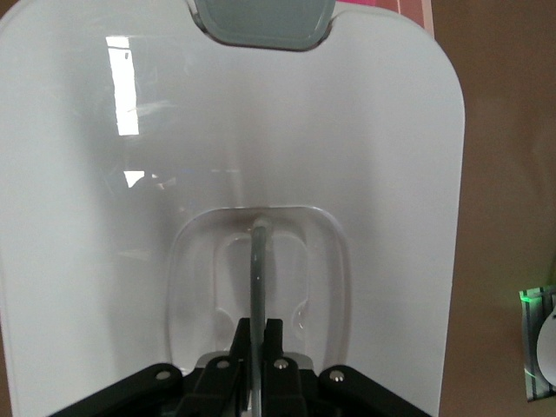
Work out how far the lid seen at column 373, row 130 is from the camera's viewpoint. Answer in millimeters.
Maybe 179 millimeters.
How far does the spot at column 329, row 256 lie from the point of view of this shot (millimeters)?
The spot at column 329, row 256 sits about 191 millimeters away.
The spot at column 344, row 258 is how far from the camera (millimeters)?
Roughly 191 millimeters.
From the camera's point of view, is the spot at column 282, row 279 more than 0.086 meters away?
yes
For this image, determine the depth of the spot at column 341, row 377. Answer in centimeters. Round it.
Maybe 11 centimeters.
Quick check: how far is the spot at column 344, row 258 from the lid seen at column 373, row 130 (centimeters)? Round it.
About 7 centimeters, straight-line.
